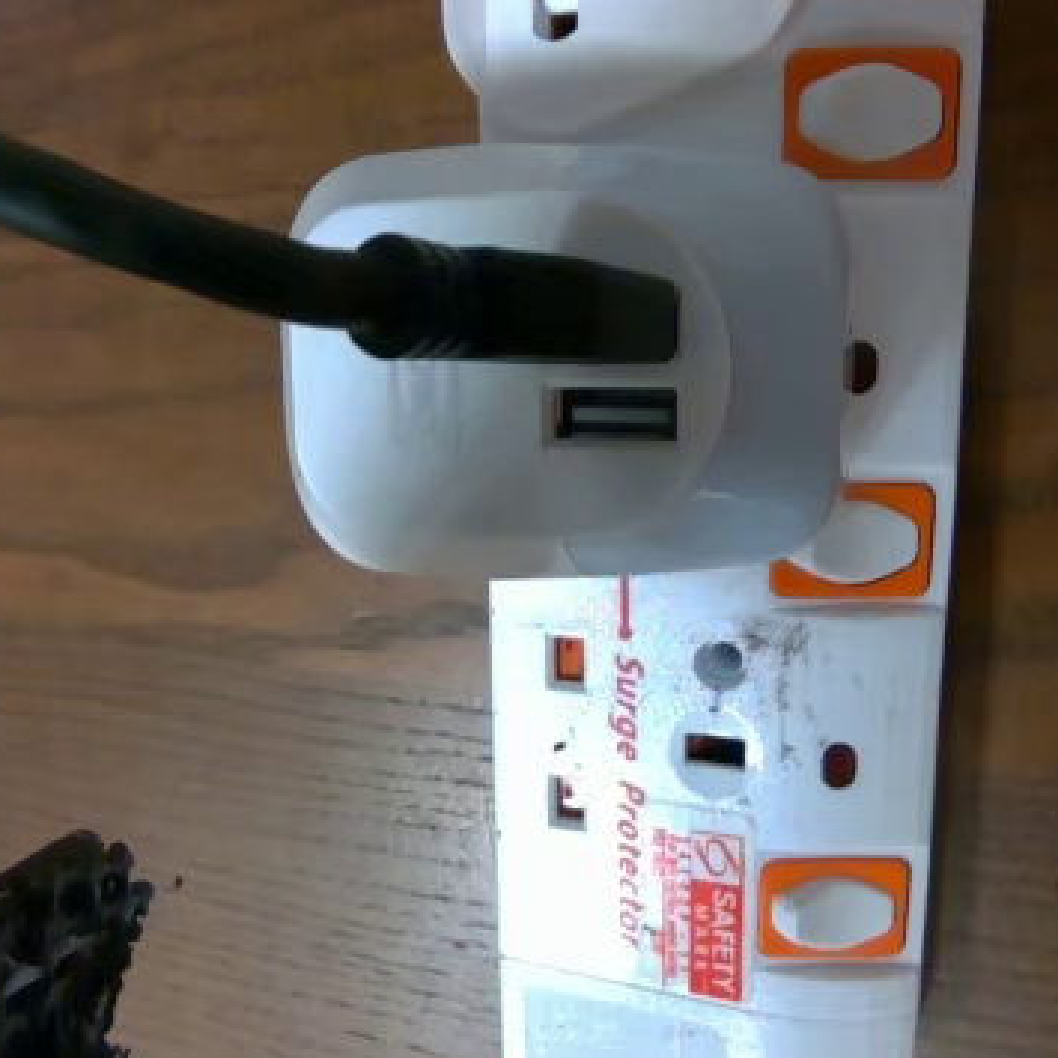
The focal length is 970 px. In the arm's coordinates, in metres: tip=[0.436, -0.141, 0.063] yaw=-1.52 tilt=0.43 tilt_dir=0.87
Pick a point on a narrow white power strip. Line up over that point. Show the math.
Narrow white power strip: pixel (713, 698)
Going straight down, the gripper lands at: (674, 731)
Offset right in the image ≈ 0.005 m
Offset up in the image ≈ 0.006 m
Image right, in the arm's axes = (cos(yaw), sin(yaw)) = (cos(-1.52), sin(-1.52)) = (0.051, -0.999)
Image up, in the arm's axes = (-sin(yaw), cos(yaw)) = (0.999, 0.051)
Move = offset right · image right + offset up · image up = 0.005 · (0.051, -0.999) + 0.006 · (0.999, 0.051) = (0.006, -0.005) m
New position = tip + move = (0.436, -0.141) + (0.006, -0.005) = (0.442, -0.146) m
Distance to move = √(0.006² + (-0.005)²) = 0.008 m
Already lined up (within 0.02 m)? 0.008 < 0.02, so yes
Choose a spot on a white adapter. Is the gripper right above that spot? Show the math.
White adapter: pixel (529, 466)
Going straight down, the gripper lands at: (674, 731)
Offset right in the image ≈ -0.009 m
Offset up in the image ≈ 0.041 m
Image right, in the arm's axes = (cos(yaw), sin(yaw)) = (cos(-1.52), sin(-1.52)) = (0.051, -0.999)
Image up, in the arm's axes = (-sin(yaw), cos(yaw)) = (0.999, 0.051)
Move = offset right · image right + offset up · image up = -0.009 · (0.051, -0.999) + 0.041 · (0.999, 0.051) = (0.041, 0.011) m
New position = tip + move = (0.436, -0.141) + (0.041, 0.011) = (0.477, -0.130) m
Distance to move = √(0.041² + 0.011²) = 0.042 m
Lined up (within 0.02 m)? 0.042 ≥ 0.02, so no
